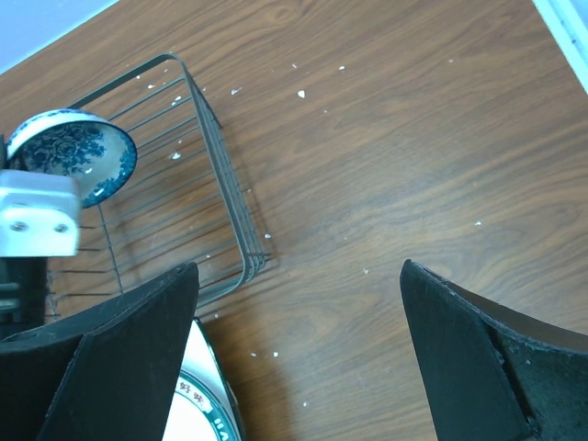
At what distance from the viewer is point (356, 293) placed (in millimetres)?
404

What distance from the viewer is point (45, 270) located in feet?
0.916

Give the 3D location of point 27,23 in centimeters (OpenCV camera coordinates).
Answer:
(-39.5, -29.2, 51.6)

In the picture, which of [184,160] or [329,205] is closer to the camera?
[329,205]

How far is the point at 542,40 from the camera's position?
38.4cm

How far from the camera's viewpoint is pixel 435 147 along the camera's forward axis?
0.399 m

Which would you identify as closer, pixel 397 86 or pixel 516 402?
pixel 516 402

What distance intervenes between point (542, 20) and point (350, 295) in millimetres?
364

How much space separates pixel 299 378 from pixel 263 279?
0.120m

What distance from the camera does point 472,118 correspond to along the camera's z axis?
15.46 inches

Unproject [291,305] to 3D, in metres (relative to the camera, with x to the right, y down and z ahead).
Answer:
(-0.011, 0.092, 0.421)

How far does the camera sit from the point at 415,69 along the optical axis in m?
0.413

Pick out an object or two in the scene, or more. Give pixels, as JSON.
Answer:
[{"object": "rack", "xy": [230, 211]}]

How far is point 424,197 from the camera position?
397mm

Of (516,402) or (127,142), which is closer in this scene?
(516,402)

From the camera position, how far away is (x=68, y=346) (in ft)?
0.224

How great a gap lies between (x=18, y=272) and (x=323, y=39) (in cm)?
39.9

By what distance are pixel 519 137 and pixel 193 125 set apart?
38.9cm
